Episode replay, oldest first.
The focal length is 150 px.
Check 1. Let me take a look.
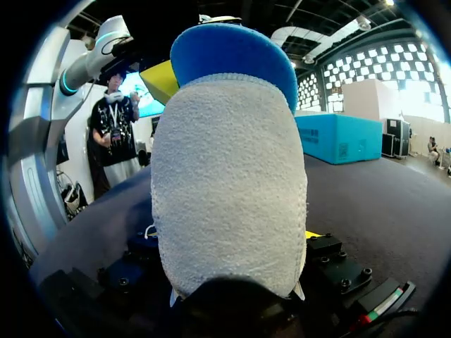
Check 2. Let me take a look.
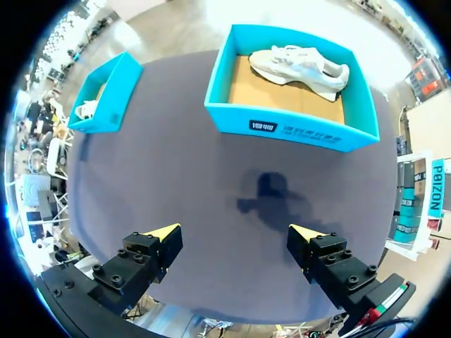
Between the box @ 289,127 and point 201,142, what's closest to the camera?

Should be the box @ 289,127.

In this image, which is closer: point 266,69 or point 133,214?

Point 266,69 sits closer.

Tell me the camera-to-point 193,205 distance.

About 36.9 cm.

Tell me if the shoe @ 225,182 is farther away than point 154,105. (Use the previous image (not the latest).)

No

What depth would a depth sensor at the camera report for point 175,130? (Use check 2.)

It's about 38.8 cm away.

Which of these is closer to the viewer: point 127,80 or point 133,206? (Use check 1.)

That's point 133,206.

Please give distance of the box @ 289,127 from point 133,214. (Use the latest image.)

approx 50.4 cm

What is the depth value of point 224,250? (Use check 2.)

Its depth is about 35.4 cm.

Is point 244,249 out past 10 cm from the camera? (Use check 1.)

No

